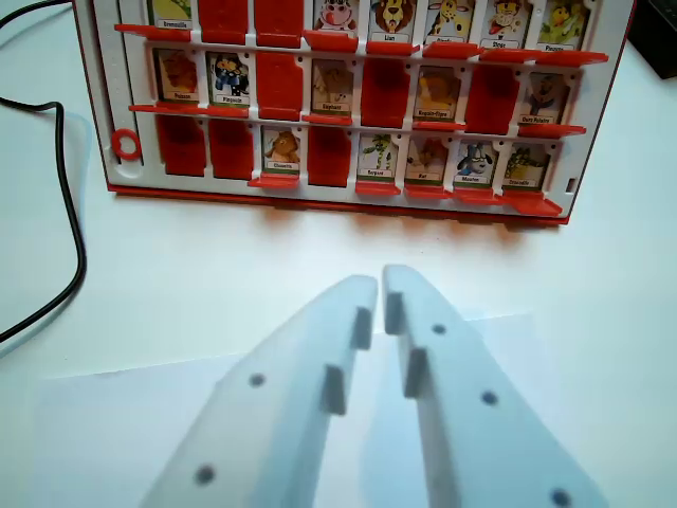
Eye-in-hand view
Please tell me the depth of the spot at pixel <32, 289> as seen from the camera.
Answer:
roughly 22.8 cm
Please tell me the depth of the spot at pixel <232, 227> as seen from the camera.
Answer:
roughly 24.8 cm
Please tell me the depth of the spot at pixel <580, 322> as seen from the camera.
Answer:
roughly 22.6 cm
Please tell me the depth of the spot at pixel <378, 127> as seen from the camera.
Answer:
roughly 22.5 cm
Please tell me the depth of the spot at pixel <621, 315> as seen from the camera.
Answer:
roughly 22.7 cm
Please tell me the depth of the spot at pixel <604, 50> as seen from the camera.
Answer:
roughly 19.8 cm
